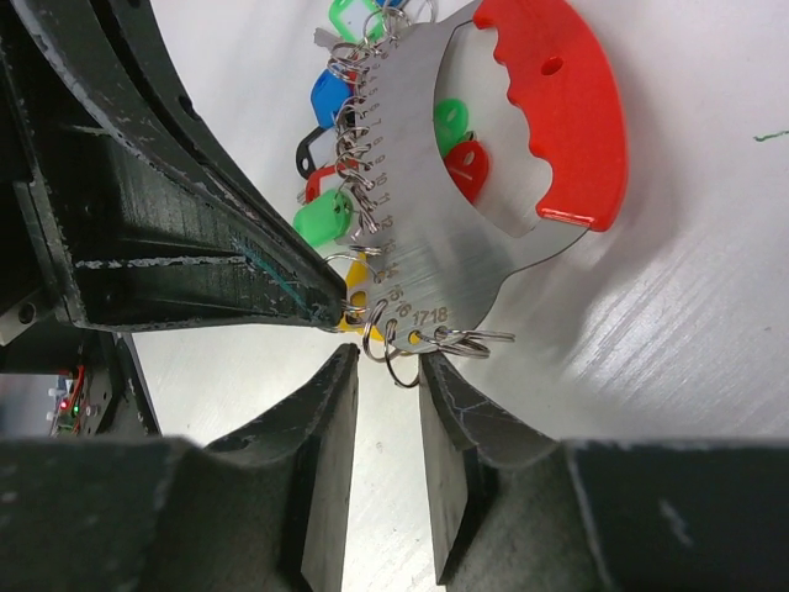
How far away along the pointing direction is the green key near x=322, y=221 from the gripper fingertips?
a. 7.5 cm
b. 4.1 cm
a.
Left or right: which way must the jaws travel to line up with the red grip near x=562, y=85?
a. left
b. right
b.
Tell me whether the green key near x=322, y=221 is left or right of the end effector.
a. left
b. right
a.
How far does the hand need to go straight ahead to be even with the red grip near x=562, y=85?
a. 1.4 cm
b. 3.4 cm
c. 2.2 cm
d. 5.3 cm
d.
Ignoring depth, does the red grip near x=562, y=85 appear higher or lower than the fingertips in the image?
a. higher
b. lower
a.
